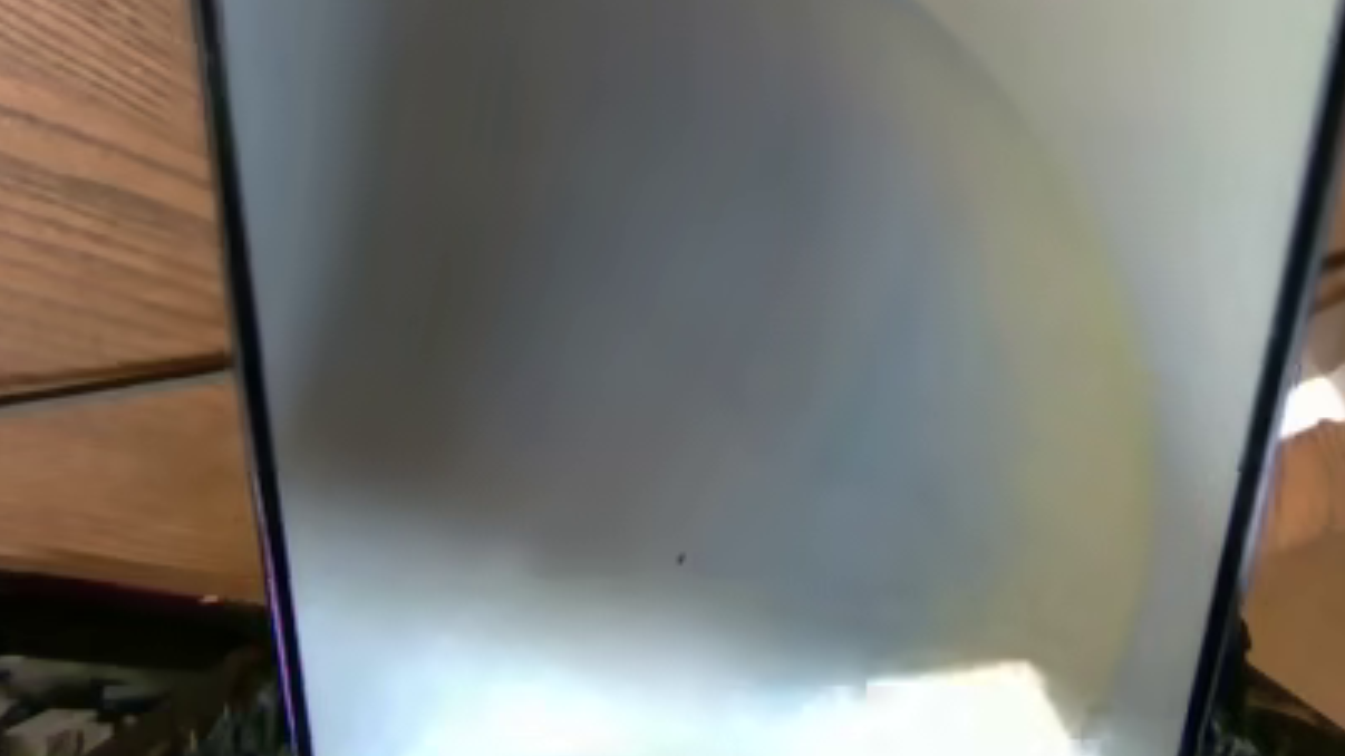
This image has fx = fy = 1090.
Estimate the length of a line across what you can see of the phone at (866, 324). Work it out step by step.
Physical size ~ 7.4 cm
Opposite edges: (235, 324), (1299, 324)
Size in the image = 1299 - 235 = 1064 px
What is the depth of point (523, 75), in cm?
6.9
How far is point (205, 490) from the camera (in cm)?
32.7
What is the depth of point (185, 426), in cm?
29.6
